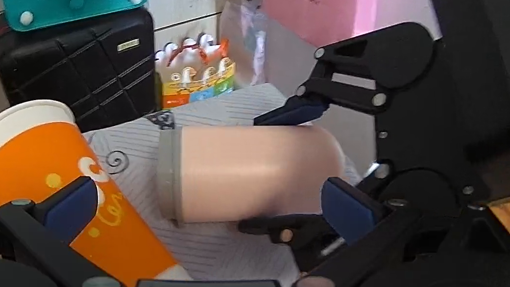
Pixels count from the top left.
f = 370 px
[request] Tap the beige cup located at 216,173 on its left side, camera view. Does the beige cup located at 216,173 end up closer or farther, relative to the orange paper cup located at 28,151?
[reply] farther
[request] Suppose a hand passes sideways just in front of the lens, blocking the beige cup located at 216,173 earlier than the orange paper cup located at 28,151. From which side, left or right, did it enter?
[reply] right
